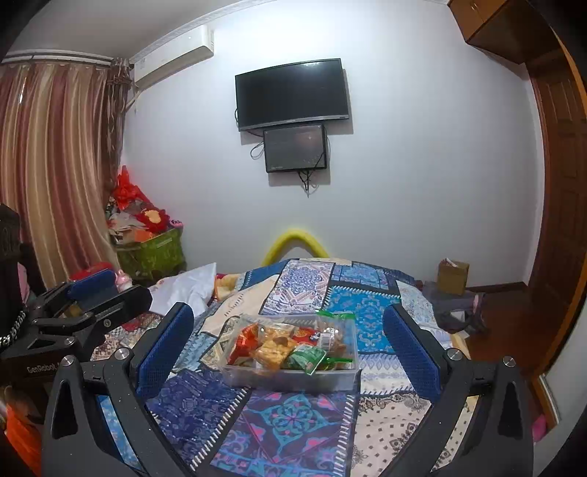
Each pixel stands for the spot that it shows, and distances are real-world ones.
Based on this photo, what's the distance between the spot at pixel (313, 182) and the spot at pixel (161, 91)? 160.8 cm
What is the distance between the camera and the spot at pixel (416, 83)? 102.8 cm
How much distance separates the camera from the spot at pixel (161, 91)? 145.0 cm
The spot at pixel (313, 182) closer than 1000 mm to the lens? No
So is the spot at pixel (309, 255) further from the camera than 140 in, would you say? No
